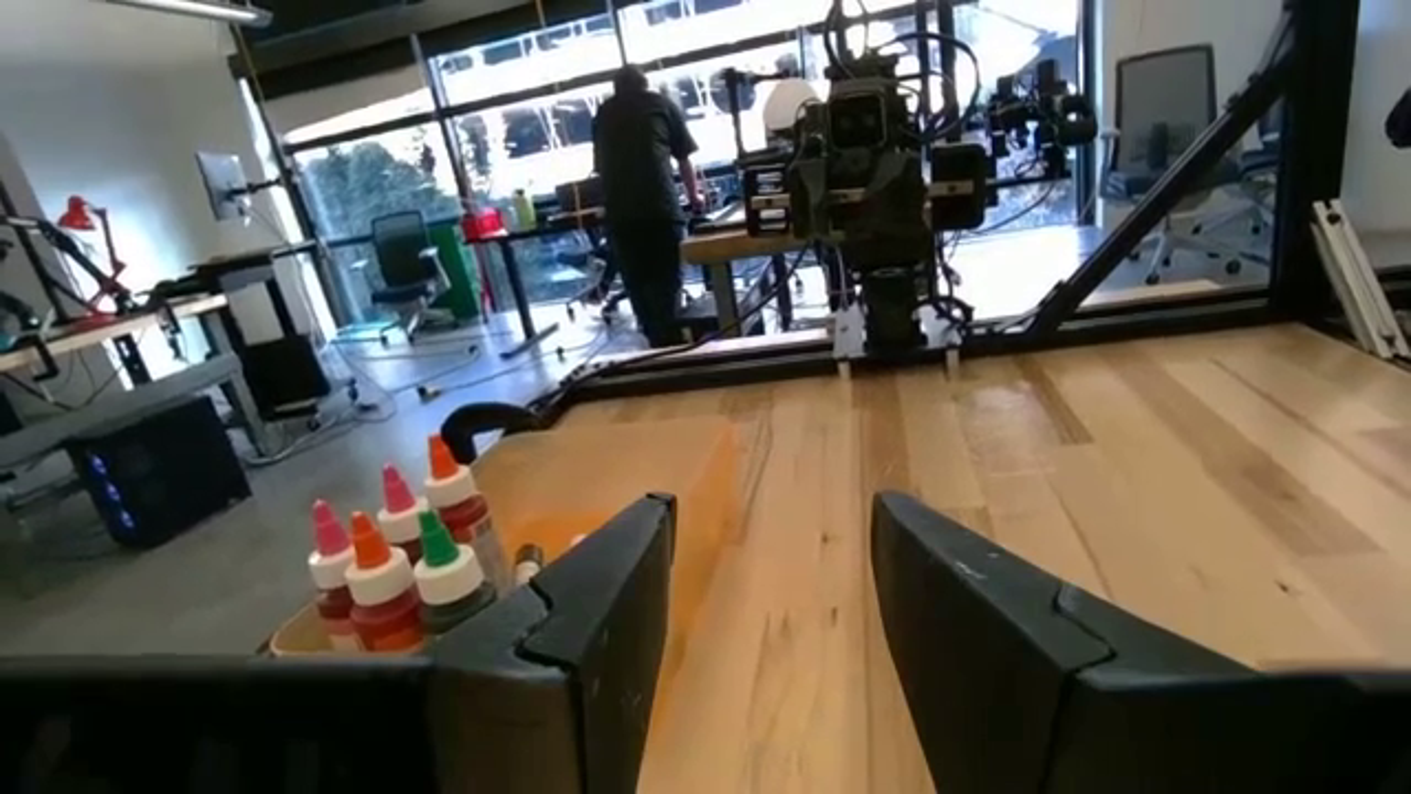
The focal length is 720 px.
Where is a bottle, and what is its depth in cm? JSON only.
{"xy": [380, 572], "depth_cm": 31.1}
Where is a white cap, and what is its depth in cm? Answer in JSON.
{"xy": [448, 583], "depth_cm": 30.6}
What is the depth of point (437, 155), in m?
4.68
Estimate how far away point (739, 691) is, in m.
0.34
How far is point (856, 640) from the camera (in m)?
0.36
